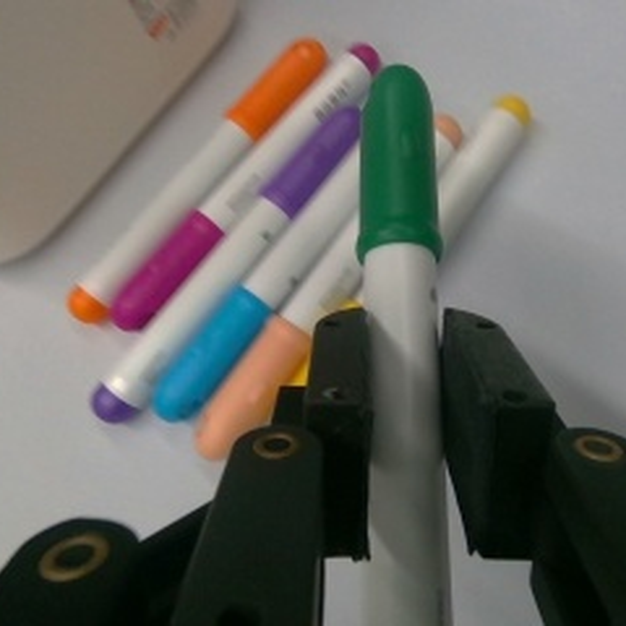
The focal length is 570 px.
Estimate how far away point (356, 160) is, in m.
0.197
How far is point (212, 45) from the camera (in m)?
0.233
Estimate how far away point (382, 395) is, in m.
0.092
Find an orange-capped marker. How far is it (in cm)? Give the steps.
Position in the image: (267, 97)
Edge pixels: (77, 317), (317, 42)
Size in the image = sqrt((317 - 77)^2 + (317 - 42)^2) = 365 px
Physical size: about 13.6 cm
Depth = focal length * physical size / size in the image = 570 * 13.6 / 365 = 21.2 cm
